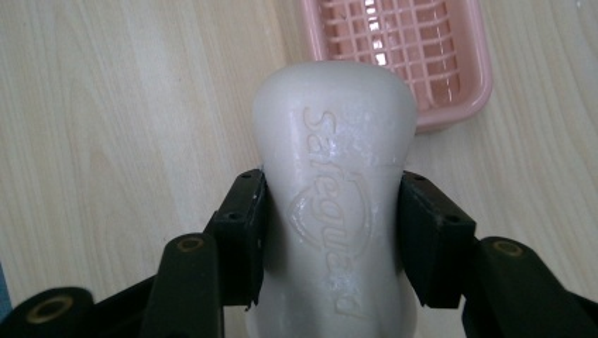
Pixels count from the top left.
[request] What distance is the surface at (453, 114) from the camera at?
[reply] approximately 0.146 m
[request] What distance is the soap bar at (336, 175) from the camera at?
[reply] approximately 0.068 m
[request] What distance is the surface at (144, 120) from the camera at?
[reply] approximately 0.180 m
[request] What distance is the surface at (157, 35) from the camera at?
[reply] approximately 0.181 m
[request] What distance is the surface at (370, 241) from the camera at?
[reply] approximately 0.068 m
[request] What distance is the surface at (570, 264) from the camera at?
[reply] approximately 0.177 m
